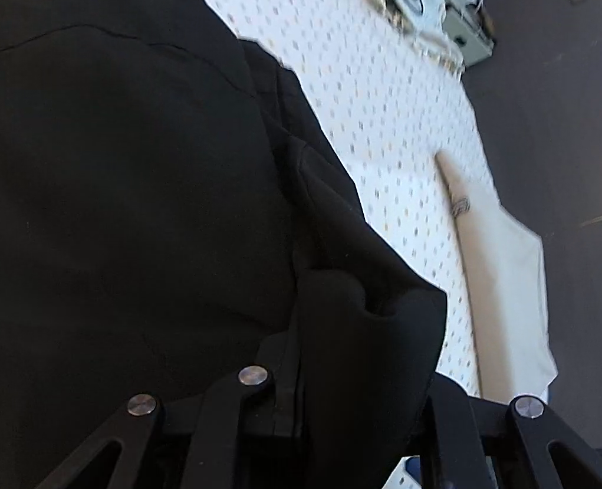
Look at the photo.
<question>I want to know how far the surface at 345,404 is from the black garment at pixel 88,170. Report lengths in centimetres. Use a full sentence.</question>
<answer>The segment joining the surface at 345,404 and the black garment at pixel 88,170 has a length of 13 centimetres.</answer>
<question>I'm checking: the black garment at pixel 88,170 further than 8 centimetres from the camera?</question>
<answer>yes</answer>
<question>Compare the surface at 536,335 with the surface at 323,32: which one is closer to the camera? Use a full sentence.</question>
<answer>The surface at 536,335 and the surface at 323,32 differ in depth, and the closer of them is the surface at 323,32.</answer>
